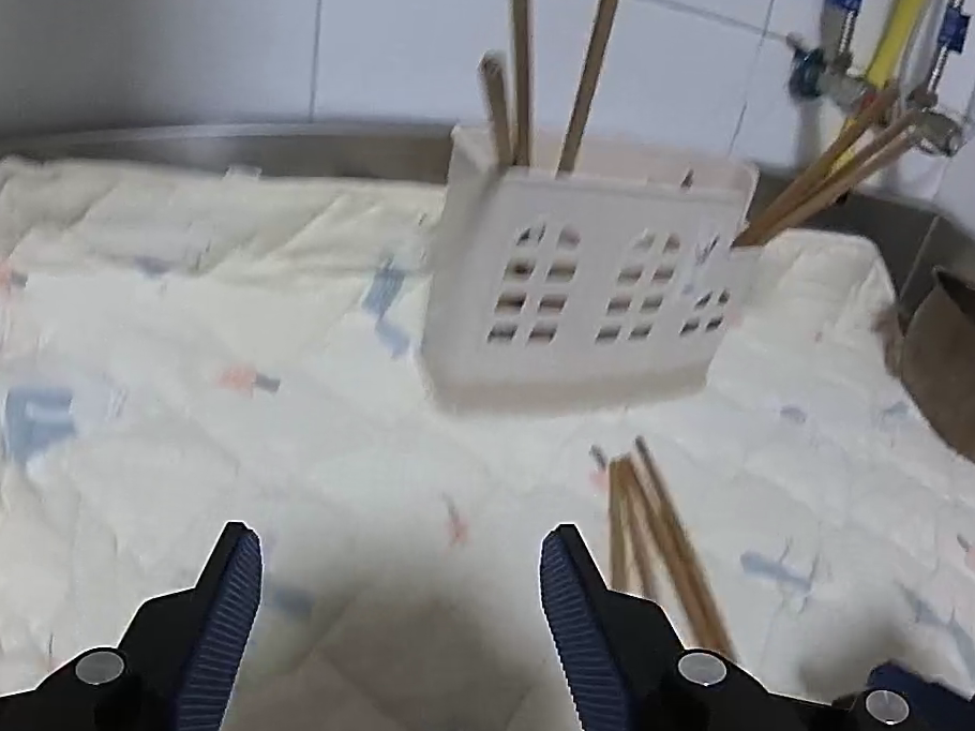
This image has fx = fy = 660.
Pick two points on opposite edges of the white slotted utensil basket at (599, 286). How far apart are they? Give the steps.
Actual span ≈ 15.3 cm
Edges: (583, 405), (601, 136)
Span in the image = √((601 - 583)² + (405 - 136)²) = 270 px
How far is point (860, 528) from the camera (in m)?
0.317
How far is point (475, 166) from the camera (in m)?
0.286
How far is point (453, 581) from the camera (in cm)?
27.8
